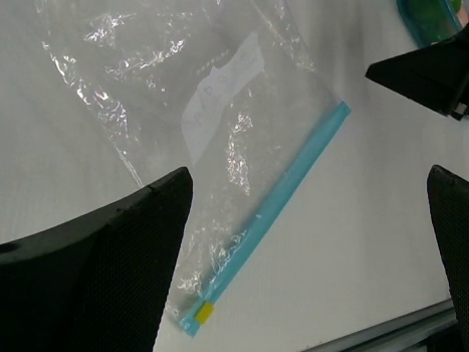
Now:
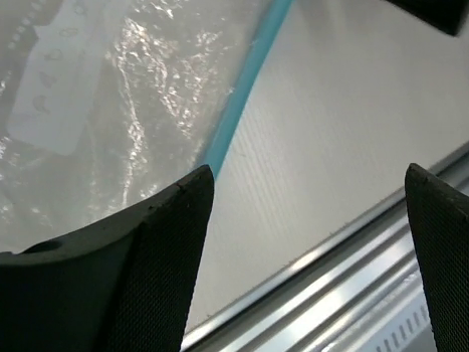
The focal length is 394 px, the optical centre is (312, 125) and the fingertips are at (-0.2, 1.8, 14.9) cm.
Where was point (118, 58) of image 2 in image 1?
[235, 109]
